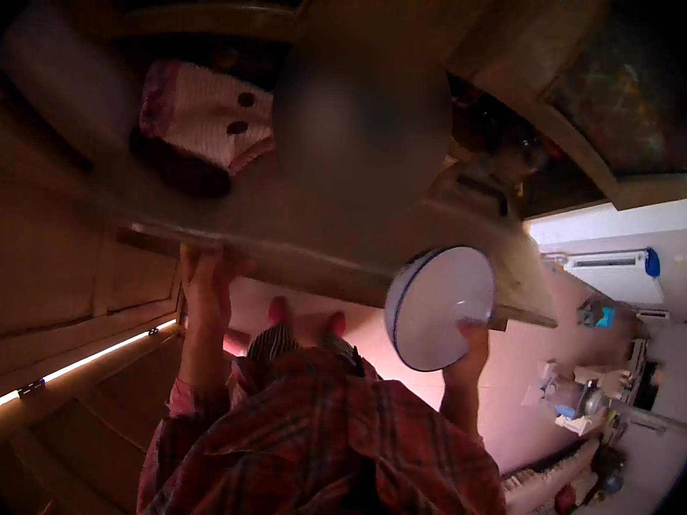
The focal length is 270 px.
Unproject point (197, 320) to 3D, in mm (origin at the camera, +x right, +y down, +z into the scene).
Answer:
(-169, 72, 267)

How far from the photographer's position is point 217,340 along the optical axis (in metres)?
0.297

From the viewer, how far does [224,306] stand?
304 mm

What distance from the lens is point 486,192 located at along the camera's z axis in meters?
0.540

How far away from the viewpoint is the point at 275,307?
1242 millimetres

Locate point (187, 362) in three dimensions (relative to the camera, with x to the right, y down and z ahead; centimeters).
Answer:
(-19.5, 13.1, 27.1)

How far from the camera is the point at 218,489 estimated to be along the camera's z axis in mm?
138

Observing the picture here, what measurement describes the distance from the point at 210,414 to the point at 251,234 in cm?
25.8

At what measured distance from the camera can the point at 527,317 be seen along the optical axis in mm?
380

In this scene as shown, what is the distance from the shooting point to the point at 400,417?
0.264 meters

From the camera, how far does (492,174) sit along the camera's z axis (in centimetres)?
53.6

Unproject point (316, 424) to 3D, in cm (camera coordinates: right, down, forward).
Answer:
(-2.6, 17.4, 23.6)

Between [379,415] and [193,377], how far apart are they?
0.765ft

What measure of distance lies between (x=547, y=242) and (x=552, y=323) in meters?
1.582

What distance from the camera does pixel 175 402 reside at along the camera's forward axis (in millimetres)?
263
